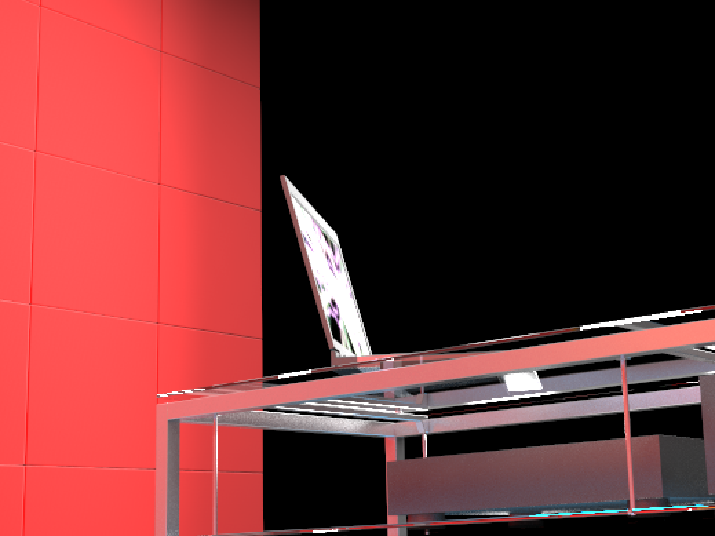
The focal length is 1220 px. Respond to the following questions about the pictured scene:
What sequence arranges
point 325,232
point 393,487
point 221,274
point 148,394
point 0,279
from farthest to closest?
point 221,274, point 148,394, point 0,279, point 325,232, point 393,487

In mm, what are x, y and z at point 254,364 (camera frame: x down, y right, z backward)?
(360, -381, -4603)

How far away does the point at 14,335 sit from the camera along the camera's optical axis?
387 cm

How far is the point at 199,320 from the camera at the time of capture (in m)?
4.44

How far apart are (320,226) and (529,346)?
55cm

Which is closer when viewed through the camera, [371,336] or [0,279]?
[0,279]

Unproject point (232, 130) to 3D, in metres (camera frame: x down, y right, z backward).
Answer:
(-0.52, -0.47, -4.73)

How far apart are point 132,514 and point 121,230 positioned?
951mm

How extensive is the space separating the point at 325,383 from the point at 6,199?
255 centimetres

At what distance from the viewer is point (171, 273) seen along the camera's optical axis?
4.38 metres

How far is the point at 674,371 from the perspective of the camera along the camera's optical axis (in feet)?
5.70

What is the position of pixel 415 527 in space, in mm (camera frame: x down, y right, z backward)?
(326, 73, -1533)

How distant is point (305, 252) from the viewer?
1.72 metres

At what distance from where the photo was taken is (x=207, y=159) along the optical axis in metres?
4.61

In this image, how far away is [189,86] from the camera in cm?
460

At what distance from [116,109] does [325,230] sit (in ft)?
8.27

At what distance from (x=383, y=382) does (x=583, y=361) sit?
0.29 m

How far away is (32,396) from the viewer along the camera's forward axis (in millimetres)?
3878

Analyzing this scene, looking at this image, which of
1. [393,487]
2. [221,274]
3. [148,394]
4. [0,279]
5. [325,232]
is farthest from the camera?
[221,274]

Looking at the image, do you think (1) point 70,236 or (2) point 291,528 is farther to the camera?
(2) point 291,528

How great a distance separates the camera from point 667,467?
147 cm

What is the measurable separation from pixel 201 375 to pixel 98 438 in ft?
1.63

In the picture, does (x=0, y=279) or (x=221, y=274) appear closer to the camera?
(x=0, y=279)
